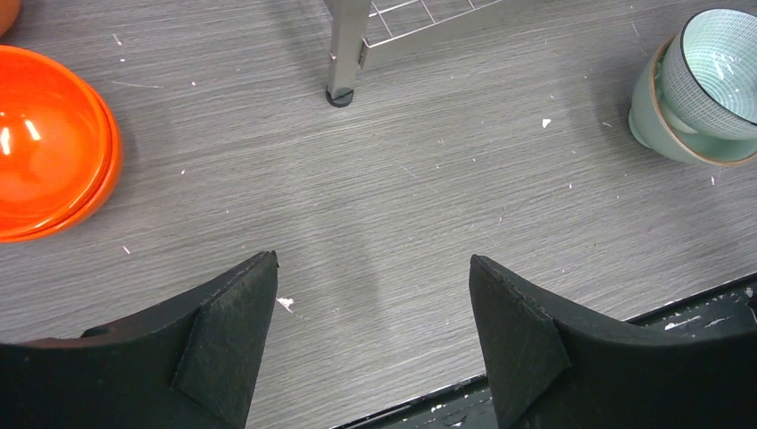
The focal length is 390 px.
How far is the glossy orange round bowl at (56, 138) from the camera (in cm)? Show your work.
True size ~ 9.5 cm
Edges: (56, 63), (56, 224)
Apparent size = 224 - 63 = 161 px
Distance from the camera = focal length * true size / apparent size = 390 * 9.5 / 161 = 23.0 cm
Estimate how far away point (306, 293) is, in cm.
29.6
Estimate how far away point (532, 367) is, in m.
0.089
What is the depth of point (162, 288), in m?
0.280
